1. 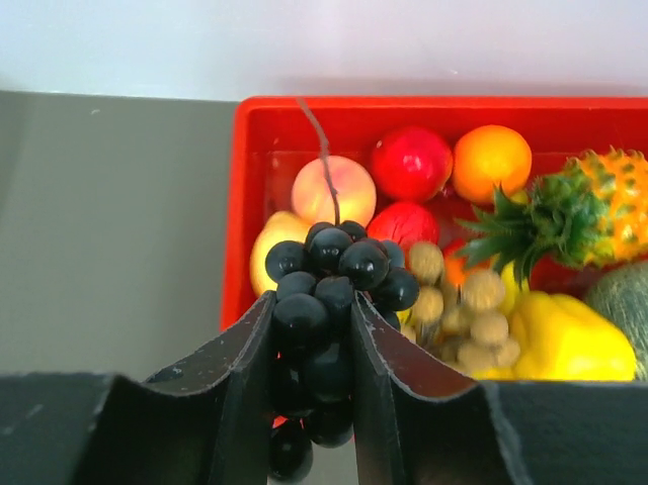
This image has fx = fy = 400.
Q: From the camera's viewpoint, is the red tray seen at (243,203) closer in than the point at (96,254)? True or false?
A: True
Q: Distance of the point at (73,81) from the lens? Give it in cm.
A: 43.7 centimeters
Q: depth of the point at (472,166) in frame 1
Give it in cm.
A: 36.6 centimeters
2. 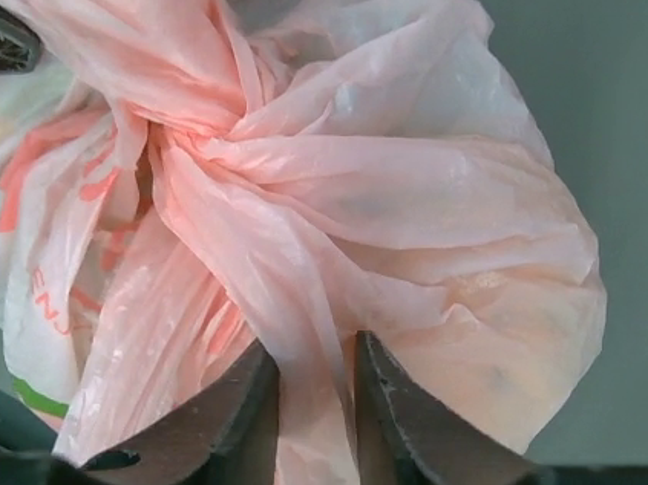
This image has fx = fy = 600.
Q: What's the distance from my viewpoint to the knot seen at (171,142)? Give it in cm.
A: 14.5 centimeters
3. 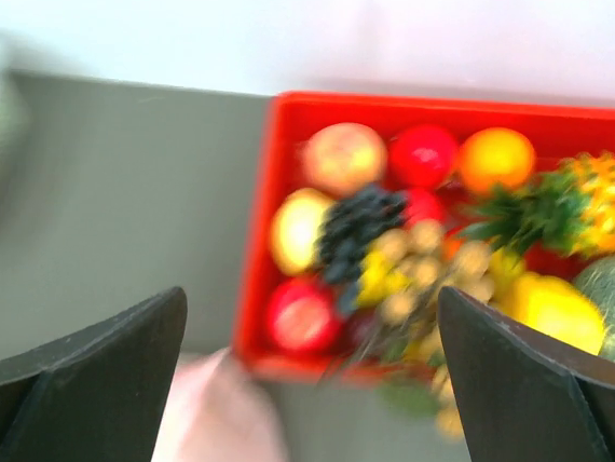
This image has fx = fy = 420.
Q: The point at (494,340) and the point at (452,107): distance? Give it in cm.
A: 39.0 centimeters
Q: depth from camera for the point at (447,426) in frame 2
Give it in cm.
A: 8.7 centimeters
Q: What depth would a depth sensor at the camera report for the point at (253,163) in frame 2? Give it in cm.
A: 13.8 centimeters
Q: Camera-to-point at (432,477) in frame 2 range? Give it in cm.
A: 6.3 centimeters
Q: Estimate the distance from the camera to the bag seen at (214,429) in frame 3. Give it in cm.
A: 32.4 centimeters
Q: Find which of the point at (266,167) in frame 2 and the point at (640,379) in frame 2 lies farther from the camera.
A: The point at (640,379) in frame 2
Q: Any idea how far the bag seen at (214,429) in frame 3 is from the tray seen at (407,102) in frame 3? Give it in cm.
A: 36.3 centimeters
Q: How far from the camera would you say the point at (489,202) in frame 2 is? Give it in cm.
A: 15.2 centimeters
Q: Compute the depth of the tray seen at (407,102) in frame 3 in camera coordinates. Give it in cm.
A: 44.7 centimeters
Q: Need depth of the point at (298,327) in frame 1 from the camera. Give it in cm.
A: 12.1 centimeters
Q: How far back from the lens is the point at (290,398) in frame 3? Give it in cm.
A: 42.8 centimeters
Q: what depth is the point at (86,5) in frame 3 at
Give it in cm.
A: 47.0 centimeters
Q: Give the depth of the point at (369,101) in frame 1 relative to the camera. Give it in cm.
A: 36.2 centimeters
